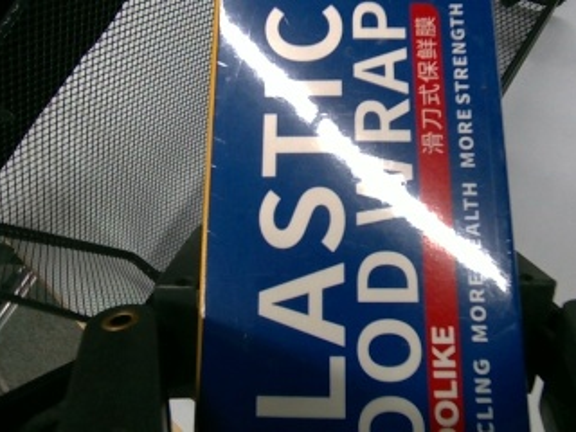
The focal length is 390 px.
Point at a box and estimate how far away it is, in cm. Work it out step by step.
Location: (360, 337)
Opposite edges: (206, 216), (509, 214)
Span in the image = √((509 − 206)² + (216 − 214)²) = 303 px
Real span ≈ 5.7 cm
Depth = focal length × real span / span in the image = 390 × 5.7 / 303 = 7.3 cm
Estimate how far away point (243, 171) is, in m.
0.08
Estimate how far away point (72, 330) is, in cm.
114.7
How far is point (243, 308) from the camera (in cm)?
7.2
